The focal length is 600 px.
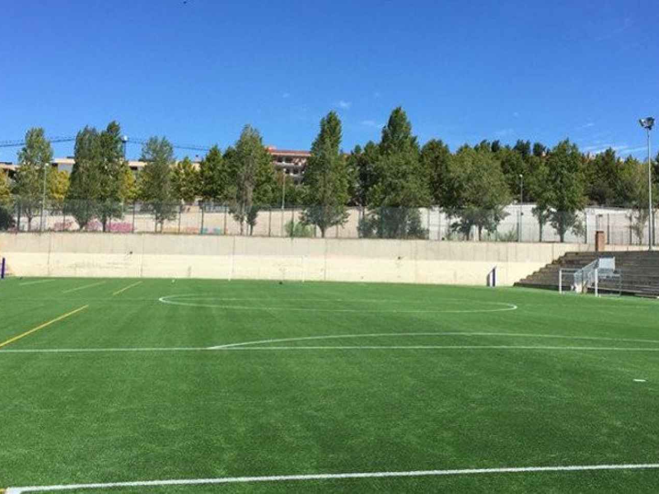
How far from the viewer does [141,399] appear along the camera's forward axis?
6701 mm

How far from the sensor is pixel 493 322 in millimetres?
15449

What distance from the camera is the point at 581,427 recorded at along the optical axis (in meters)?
5.65

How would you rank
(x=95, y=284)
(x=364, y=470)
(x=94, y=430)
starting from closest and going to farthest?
(x=364, y=470) < (x=94, y=430) < (x=95, y=284)

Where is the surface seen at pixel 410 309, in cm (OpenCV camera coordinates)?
(261, 201, 1914)

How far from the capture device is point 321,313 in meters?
17.0

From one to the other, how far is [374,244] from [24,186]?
47.3 m

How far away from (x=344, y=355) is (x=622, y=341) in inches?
238

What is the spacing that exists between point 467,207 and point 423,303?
42.0 metres

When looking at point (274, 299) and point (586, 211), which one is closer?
point (274, 299)

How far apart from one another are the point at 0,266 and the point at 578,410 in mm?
43836

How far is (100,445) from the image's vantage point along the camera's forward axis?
16.7 feet

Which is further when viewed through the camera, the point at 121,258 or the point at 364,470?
the point at 121,258

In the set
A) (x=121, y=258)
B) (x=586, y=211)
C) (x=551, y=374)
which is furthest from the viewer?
(x=586, y=211)

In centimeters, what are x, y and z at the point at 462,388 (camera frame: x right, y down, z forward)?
(164, 174, 729)

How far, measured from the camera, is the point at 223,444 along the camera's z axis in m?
5.08

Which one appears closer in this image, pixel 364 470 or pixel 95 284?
pixel 364 470

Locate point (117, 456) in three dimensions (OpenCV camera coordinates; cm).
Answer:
(-169, 167, 481)

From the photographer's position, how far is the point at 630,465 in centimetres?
461

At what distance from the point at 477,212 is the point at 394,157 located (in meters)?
20.0

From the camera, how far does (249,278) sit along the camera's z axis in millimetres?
44745

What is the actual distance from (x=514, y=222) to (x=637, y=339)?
37.3 meters

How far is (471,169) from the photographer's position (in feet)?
214
